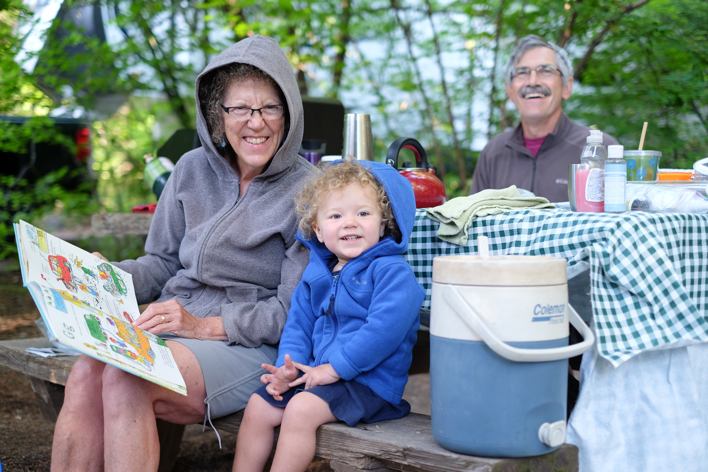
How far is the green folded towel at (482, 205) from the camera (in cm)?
169.4
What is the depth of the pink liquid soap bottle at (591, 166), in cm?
164.2
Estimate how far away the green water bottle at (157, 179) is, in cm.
277.0
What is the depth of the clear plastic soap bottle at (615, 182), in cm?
155.4
